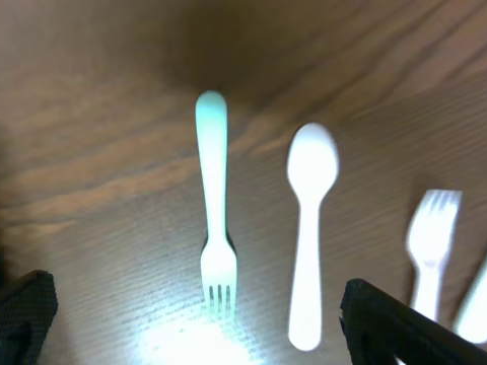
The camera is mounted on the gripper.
The straight-line distance between the gripper tips and the white spoon at [312, 161] is 0.169 m.
